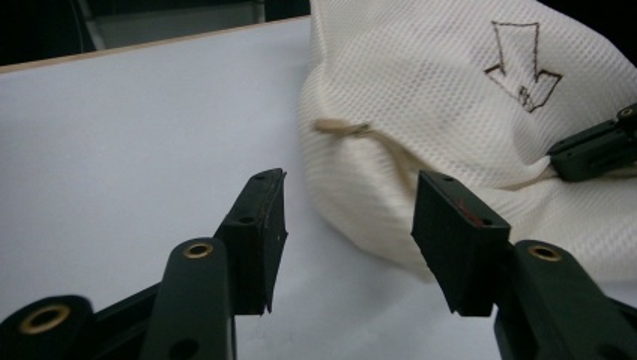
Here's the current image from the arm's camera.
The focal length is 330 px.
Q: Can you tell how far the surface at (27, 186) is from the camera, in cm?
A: About 20.4 centimeters.
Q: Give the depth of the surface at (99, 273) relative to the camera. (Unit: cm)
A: Its depth is about 16.2 centimeters.
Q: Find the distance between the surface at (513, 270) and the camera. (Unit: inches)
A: Close to 2.7 inches.
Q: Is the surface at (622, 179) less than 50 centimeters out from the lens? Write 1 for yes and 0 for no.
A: 1
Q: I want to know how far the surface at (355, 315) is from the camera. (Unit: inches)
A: Looks like 5.9 inches.
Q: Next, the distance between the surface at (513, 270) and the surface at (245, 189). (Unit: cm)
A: Best guess: 6.8 centimeters.
